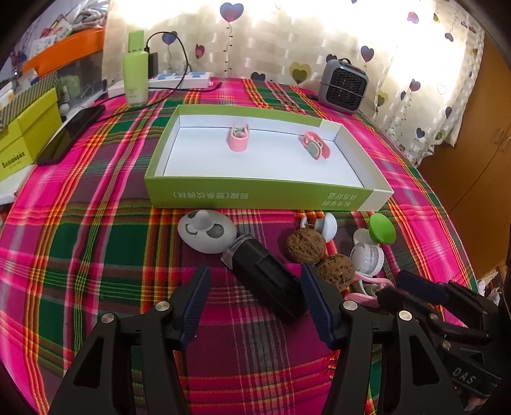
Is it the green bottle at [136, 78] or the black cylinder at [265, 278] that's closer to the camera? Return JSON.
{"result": "black cylinder"}

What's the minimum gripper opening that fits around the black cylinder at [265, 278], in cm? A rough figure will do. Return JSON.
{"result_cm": 3}

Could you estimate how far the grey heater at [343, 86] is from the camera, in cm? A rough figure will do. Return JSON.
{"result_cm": 36}

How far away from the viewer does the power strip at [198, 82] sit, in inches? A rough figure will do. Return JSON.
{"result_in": 13}

